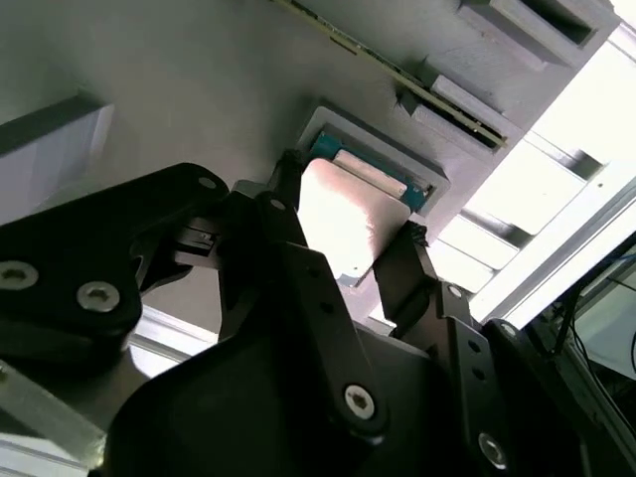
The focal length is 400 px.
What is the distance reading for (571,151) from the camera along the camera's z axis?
0.523 ft

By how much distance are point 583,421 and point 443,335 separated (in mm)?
33

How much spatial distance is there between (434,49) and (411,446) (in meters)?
0.124

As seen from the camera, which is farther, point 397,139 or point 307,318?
point 397,139

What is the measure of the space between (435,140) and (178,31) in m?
0.101

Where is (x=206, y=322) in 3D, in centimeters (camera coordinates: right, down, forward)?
(-5.8, 4.5, 20.8)

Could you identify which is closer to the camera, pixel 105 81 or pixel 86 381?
pixel 86 381

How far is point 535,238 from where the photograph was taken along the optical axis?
18.2 cm

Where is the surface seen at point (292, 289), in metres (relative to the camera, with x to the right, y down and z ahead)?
(-0.005, 0.011, 0.079)

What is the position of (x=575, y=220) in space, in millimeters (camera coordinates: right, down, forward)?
(117, -7, 176)

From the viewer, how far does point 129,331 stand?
63 mm

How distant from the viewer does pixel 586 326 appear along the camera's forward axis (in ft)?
3.694

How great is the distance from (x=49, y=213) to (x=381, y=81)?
4.44 inches

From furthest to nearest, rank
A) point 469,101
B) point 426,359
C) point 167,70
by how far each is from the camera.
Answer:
1. point 167,70
2. point 469,101
3. point 426,359

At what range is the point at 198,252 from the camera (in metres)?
0.103

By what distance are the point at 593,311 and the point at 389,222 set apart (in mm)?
1230

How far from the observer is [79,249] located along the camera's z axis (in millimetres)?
70

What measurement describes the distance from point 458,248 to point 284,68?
112mm

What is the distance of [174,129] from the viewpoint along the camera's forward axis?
0.154m

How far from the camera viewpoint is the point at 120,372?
0.064m

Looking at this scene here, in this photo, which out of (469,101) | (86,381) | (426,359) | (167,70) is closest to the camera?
(86,381)

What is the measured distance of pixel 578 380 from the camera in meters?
0.926
